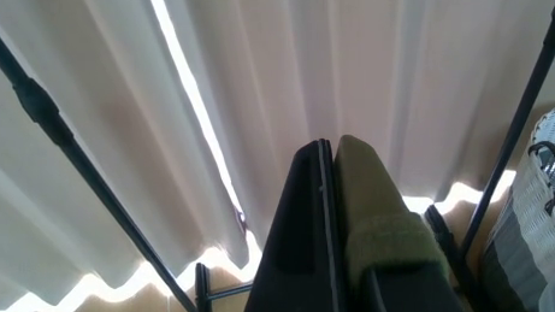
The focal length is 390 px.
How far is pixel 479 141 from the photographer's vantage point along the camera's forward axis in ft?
3.489

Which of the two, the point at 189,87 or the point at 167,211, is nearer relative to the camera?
the point at 189,87

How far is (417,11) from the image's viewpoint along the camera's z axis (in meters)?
0.727

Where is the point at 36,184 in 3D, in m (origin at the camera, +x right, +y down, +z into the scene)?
(-0.494, 0.060, 0.847)

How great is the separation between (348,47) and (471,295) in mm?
752

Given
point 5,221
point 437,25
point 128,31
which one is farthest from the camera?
point 5,221

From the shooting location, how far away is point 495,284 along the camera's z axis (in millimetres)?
976

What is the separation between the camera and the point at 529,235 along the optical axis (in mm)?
779

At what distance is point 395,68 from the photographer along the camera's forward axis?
78.2 centimetres

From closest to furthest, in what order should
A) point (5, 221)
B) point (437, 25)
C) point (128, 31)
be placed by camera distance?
1. point (128, 31)
2. point (437, 25)
3. point (5, 221)

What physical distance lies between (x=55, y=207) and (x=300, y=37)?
65.8 cm

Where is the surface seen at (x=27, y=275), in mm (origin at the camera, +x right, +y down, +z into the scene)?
(-680, 326, 1113)

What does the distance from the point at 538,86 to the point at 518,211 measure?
31.9 centimetres

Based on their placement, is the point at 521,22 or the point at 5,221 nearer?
the point at 521,22

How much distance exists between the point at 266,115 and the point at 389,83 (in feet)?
0.878

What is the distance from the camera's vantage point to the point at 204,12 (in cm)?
66.0

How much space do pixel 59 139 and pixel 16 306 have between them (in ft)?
3.193

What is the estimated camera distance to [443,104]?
36.89 inches

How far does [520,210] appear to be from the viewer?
0.819 meters

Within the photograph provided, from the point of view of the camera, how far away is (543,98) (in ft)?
3.150

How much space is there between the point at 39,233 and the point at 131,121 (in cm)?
47.6

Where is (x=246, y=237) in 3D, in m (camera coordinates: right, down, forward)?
(-0.089, 0.233, 1.138)

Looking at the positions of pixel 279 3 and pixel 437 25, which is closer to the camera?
pixel 279 3
